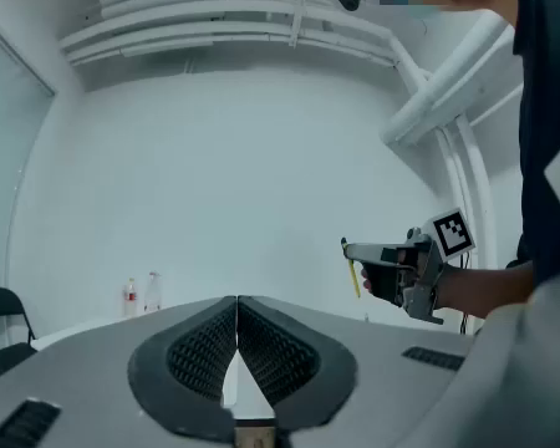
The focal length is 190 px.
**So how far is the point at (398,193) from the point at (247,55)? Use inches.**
74.0 in.

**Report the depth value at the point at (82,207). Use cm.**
88.6 cm.

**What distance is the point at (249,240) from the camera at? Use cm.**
110.7 cm.

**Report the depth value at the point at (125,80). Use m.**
1.131 m.

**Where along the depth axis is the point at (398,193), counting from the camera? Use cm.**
141.3 cm.

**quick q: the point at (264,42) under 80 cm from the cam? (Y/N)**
N.

